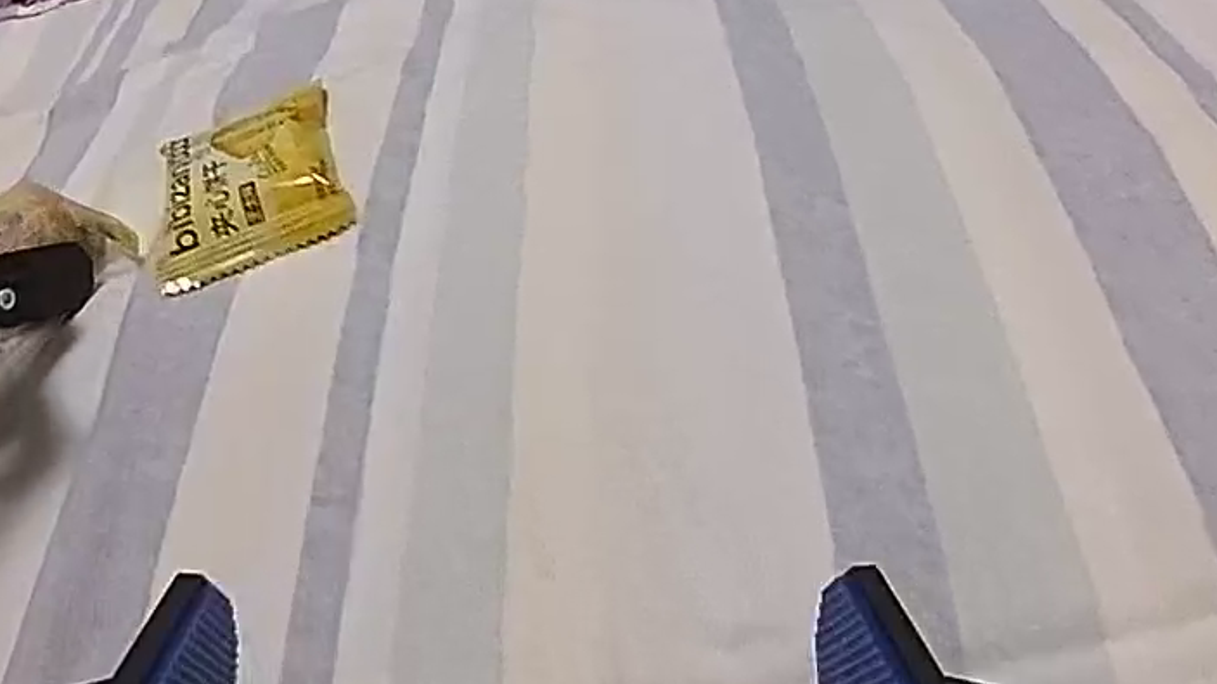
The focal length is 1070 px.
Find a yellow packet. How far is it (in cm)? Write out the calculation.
Pixel: (255, 189)
Endpoints: (164, 221), (333, 156)
Apparent size = √((333 - 164)² + (221 - 156)²) = 181 px
Actual size ≈ 4.9 cm
Distance from the camera = focal length × actual size / apparent size = 1070 × 4.9 / 181 = 29.0 cm
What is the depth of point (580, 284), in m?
0.232
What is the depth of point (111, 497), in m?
0.220
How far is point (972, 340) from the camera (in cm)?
19.2
